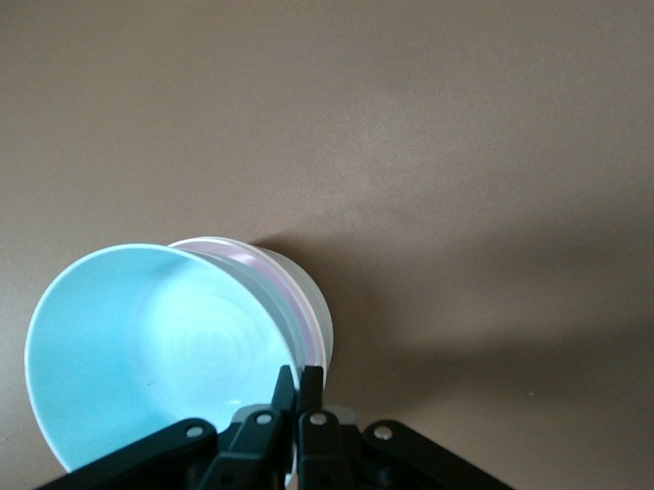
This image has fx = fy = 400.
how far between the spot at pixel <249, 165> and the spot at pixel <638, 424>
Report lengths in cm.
23.8 cm

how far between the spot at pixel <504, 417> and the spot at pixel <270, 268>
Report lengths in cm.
14.1 cm

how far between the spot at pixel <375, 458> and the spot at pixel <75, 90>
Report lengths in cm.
31.3 cm

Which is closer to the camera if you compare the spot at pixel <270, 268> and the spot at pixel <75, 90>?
the spot at pixel <270, 268>

